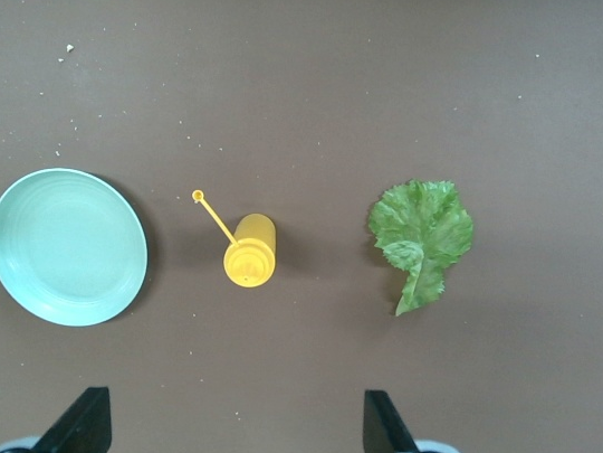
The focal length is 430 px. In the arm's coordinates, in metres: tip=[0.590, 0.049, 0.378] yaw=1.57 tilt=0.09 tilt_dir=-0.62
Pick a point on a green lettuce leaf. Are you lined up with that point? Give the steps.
Green lettuce leaf: pixel (419, 223)
Where the gripper would land: (268, 259)
Gap right in the picture ≈ 0.175 m
Gap up in the picture ≈ 0.012 m
Picture right, in the arm's axes = (cos(yaw), sin(yaw)) = (cos(1.57), sin(1.57)) = (0.001, 1.000)
Picture up, in the arm's axes = (-sin(yaw), cos(yaw)) = (-1.000, 0.001)
Move = gap right · picture right + gap up · picture up = 0.175 · (0.001, 1.000) + 0.012 · (-1.000, 0.001) = (-0.012, 0.175) m
New position = tip + move = (0.590, 0.049) + (-0.012, 0.175) = (0.578, 0.224) m
Length of the move = √((-0.012)² + 0.175²) = 0.175 m
Lined up (within 0.02 m)? 0.175 ≥ 0.02, so no
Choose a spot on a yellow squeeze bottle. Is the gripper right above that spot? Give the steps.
Yellow squeeze bottle: pixel (250, 262)
Where the gripper would land: (268, 259)
Gap right in the picture ≈ -0.016 m
Gap up in the picture ≈ -0.001 m
Picture right, in the arm's axes = (cos(yaw), sin(yaw)) = (cos(1.57), sin(1.57)) = (0.001, 1.000)
Picture up, in the arm's axes = (-sin(yaw), cos(yaw)) = (-1.000, 0.001)
Move = gap right · picture right + gap up · picture up = -0.016 · (0.001, 1.000) + (-0.001) · (-1.000, 0.001) = (0.001, -0.016) m
New position = tip + move = (0.590, 0.049) + (0.001, -0.016) = (0.591, 0.033) m
Length of the move = √(0.001² + (-0.016)²) = 0.016 m
Lined up (within 0.02 m)? 0.016 < 0.02, so yes
